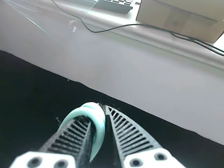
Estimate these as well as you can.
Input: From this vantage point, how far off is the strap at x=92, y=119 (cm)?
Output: Roughly 11.6 cm from the viewpoint.
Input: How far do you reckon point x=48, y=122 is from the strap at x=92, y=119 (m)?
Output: 0.424 m
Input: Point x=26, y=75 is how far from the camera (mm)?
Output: Around 631 mm.
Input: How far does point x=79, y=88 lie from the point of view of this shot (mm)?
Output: Close to 602 mm.
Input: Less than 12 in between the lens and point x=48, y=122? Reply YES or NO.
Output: NO.
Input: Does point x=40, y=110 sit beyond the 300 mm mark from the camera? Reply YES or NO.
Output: YES.
